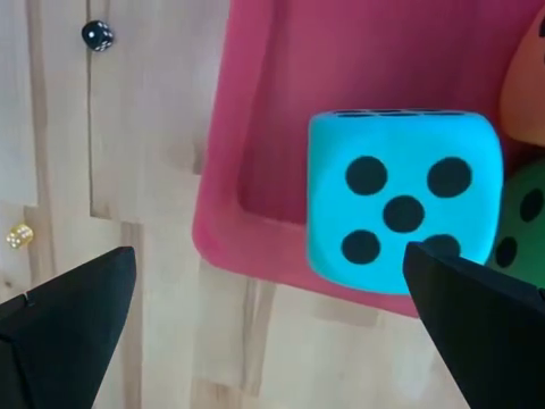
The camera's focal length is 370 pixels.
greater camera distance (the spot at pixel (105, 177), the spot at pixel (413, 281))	The spot at pixel (105, 177).
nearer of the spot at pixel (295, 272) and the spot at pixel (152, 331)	The spot at pixel (295, 272).
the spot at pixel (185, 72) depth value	23.4 centimetres.
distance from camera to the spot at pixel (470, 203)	16.0 centimetres.
